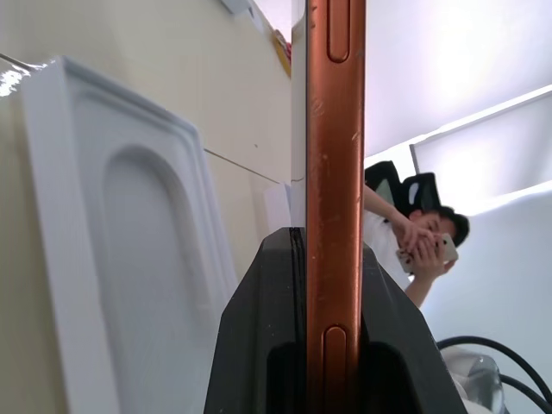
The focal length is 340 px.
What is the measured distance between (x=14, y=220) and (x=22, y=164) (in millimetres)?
25

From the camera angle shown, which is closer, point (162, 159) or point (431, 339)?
point (431, 339)

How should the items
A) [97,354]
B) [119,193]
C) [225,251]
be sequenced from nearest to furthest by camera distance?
[97,354] < [119,193] < [225,251]

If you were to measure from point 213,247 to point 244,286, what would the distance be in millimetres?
166

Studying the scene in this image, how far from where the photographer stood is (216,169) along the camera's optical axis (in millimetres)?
282

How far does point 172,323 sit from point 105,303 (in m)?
0.044

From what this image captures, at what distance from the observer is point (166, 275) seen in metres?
0.188

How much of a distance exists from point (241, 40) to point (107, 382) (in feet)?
1.554

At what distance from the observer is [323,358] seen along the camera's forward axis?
58mm

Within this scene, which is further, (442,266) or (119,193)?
(442,266)

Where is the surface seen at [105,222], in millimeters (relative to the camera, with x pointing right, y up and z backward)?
(-81, -6, -159)

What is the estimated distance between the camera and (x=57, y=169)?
0.147 m

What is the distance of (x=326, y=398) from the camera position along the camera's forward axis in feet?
0.192

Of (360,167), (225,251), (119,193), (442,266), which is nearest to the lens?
(360,167)

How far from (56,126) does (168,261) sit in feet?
0.290

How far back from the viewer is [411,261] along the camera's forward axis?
1.034 metres

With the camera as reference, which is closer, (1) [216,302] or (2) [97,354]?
(2) [97,354]

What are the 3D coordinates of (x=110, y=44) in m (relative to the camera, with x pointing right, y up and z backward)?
(-0.106, 0.105, -0.213)

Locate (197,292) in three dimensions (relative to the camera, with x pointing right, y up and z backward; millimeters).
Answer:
(-48, -51, -205)

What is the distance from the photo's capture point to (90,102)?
0.580 feet

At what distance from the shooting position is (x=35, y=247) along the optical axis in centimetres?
12.9

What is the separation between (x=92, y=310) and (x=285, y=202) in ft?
0.786

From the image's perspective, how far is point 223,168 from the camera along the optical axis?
0.298 metres
